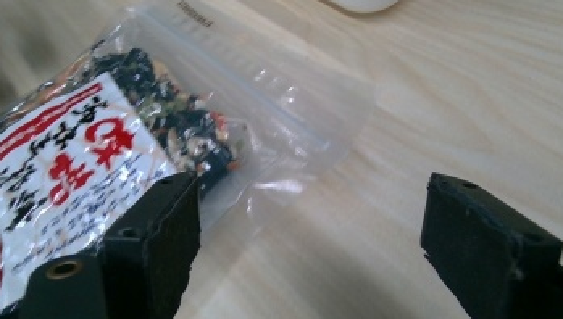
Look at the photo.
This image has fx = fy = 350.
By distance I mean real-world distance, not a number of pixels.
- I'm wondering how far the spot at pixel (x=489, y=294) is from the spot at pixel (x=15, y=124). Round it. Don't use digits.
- Twenty-three centimetres
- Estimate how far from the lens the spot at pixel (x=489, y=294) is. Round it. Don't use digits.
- Seven centimetres
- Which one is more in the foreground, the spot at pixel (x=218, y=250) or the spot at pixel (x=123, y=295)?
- The spot at pixel (x=123, y=295)
